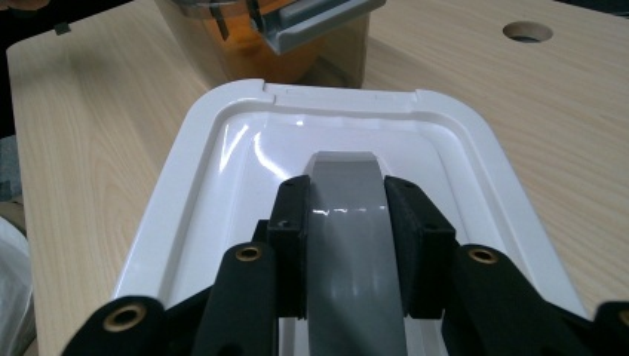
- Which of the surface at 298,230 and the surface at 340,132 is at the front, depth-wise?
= surface at 298,230
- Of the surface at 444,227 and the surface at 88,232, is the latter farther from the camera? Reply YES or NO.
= YES
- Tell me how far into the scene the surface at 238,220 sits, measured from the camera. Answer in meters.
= 0.118
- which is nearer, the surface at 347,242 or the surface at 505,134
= surface at 347,242
